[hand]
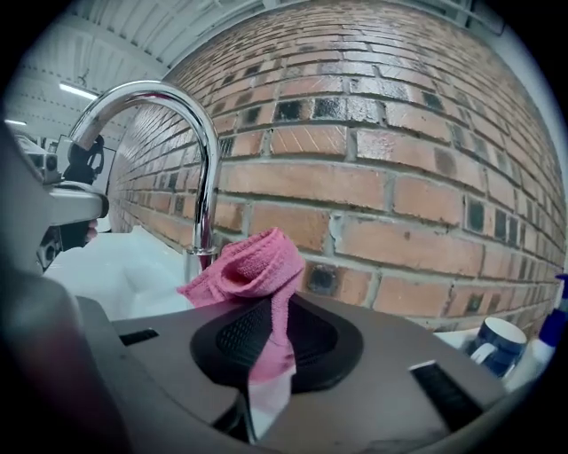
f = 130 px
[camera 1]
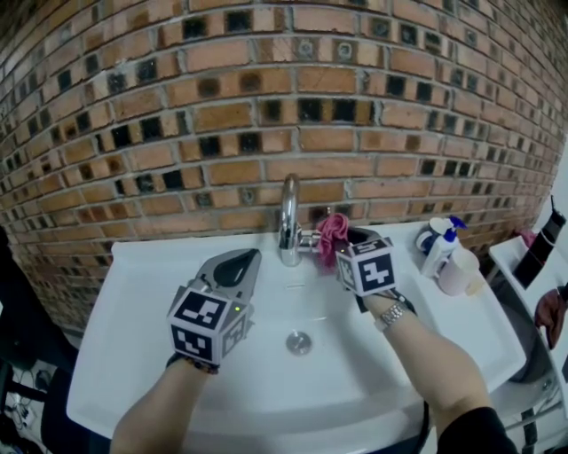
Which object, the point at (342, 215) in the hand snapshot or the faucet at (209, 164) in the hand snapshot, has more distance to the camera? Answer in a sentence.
That's the point at (342, 215) in the hand snapshot.
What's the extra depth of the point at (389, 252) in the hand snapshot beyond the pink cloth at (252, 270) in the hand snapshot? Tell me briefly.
Close to 4.5 cm.
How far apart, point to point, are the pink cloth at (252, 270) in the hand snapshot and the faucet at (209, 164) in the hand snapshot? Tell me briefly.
approx 11.5 cm
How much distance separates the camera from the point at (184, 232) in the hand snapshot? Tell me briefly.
Close to 25.8 cm.
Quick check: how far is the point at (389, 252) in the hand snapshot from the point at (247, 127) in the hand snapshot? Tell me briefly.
Roughly 29.4 cm.
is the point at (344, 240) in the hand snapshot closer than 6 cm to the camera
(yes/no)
no
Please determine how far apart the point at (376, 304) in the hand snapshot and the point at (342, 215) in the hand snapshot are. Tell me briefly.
Somewhere around 12.2 cm.
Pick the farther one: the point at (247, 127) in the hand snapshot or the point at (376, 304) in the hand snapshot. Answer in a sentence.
The point at (247, 127) in the hand snapshot is farther.
